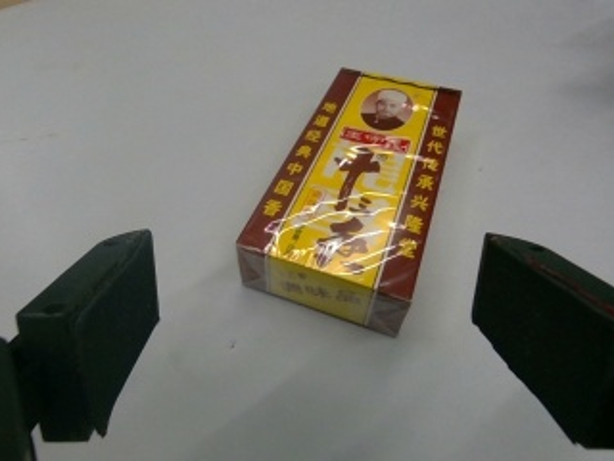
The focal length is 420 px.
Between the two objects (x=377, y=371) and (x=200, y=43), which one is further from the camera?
(x=200, y=43)

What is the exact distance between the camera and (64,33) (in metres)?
0.27

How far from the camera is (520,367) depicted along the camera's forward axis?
82 mm

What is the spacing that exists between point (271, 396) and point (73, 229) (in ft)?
0.35

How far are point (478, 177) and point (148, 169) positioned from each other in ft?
0.49

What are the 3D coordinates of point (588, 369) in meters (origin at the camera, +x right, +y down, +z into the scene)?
(0.044, 0.022, 0.069)

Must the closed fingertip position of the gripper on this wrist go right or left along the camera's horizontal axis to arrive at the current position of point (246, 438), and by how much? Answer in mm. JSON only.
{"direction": "left", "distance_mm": 19}

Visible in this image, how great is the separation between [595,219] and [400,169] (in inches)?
3.44

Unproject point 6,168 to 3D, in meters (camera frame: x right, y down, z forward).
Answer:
(-0.143, -0.030, 0.186)

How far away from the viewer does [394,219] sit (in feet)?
0.47

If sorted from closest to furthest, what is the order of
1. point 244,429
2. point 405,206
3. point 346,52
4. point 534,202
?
point 244,429 < point 405,206 < point 534,202 < point 346,52

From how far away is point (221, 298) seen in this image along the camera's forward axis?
0.486 feet

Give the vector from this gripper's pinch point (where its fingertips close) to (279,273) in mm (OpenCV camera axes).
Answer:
(-11, 8, 25)

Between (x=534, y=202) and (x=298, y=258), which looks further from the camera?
(x=534, y=202)

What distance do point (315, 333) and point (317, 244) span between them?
0.100 ft

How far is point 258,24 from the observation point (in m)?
0.28

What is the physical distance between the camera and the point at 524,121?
0.722 ft

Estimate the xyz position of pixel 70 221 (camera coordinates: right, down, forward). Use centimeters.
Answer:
(-10.0, -0.4, 16.7)

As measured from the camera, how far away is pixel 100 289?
6.7 centimetres

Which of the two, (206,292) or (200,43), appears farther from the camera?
(200,43)

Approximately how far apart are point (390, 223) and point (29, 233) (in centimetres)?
14.4

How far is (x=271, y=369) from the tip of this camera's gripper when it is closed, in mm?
45

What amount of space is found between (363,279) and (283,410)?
46mm

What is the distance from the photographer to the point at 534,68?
0.25m

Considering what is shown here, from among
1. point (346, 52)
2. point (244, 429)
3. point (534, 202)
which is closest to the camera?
point (244, 429)

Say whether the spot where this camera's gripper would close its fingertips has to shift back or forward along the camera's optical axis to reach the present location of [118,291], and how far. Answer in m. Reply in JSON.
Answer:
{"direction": "back", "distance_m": 0.041}

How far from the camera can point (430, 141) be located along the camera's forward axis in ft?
0.56
